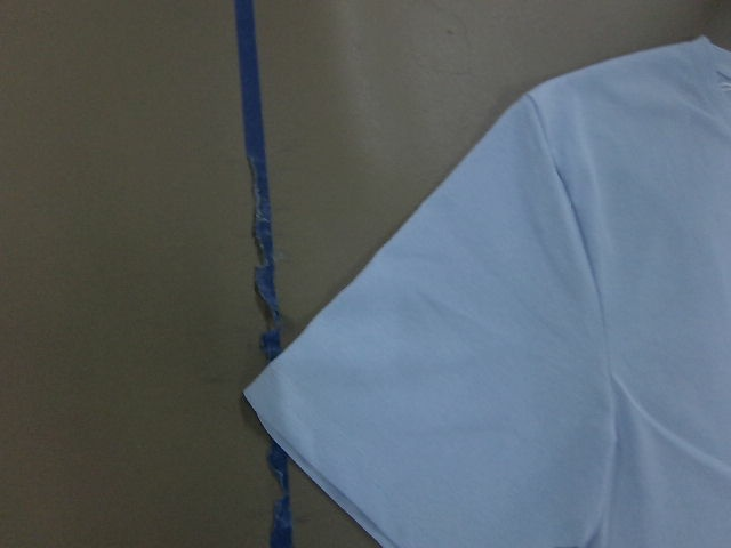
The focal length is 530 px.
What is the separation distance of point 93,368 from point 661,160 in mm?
342

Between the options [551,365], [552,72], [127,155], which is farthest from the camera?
[552,72]

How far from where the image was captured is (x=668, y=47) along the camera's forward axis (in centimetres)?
35.7

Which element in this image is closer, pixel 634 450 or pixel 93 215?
pixel 93 215

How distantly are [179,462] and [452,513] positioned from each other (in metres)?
0.129

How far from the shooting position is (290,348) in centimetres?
24.7

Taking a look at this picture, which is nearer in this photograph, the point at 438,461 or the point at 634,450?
the point at 438,461

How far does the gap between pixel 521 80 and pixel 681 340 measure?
181mm

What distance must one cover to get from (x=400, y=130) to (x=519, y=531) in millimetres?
216

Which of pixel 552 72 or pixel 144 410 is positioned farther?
pixel 552 72

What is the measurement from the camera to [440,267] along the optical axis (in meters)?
0.282

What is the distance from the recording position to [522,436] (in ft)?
0.891

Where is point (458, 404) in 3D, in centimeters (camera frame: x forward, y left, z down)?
(26.7, -4.7, 6.4)

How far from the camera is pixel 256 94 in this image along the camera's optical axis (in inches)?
11.02

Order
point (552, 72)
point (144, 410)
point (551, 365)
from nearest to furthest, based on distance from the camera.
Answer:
point (144, 410) < point (551, 365) < point (552, 72)

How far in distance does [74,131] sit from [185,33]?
77 mm

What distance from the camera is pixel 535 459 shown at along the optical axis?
27.0 cm

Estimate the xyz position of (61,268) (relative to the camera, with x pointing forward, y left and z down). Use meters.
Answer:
(0.240, 0.138, -0.004)

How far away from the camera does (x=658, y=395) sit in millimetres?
296

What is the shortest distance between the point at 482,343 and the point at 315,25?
0.648 ft

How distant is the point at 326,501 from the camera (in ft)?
0.801

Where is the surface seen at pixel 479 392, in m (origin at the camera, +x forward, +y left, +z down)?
(0.272, -0.058, 0.059)

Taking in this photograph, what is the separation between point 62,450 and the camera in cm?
22.4
